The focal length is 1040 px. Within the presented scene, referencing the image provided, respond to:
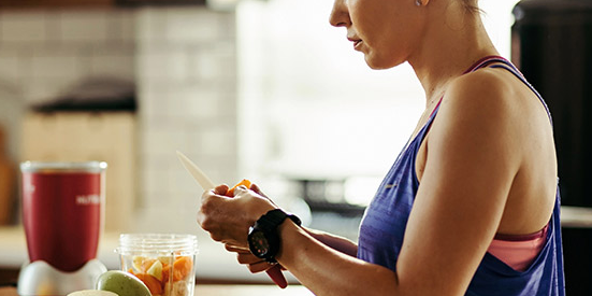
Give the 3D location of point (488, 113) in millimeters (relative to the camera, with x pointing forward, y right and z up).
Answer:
(1293, 236, 42)

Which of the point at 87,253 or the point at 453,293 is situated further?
the point at 87,253

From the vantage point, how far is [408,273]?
128cm

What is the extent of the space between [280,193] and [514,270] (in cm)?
238

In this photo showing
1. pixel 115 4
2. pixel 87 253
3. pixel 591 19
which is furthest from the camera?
pixel 115 4

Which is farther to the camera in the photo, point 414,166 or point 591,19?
point 591,19

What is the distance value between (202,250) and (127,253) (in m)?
1.72

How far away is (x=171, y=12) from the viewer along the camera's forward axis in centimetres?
369

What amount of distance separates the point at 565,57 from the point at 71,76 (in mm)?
2019

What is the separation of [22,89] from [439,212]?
3096 mm

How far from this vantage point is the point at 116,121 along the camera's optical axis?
3799 millimetres

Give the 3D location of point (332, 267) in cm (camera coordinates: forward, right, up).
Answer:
(134, 5, -15)

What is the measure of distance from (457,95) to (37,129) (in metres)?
2.83

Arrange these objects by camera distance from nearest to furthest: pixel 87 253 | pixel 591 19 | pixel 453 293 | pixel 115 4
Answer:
pixel 453 293, pixel 87 253, pixel 591 19, pixel 115 4

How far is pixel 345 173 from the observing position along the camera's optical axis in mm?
3750

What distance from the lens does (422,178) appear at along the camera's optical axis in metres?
1.32

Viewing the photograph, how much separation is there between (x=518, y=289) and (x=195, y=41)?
242cm

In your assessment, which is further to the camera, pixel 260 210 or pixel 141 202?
pixel 141 202

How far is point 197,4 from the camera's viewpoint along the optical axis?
3.62 meters

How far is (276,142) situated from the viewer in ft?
12.6

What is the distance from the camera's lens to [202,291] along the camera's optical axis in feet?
6.43

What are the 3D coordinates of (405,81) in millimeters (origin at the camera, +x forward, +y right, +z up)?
(3817, 400, 243)

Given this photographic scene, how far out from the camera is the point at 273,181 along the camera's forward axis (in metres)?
3.75
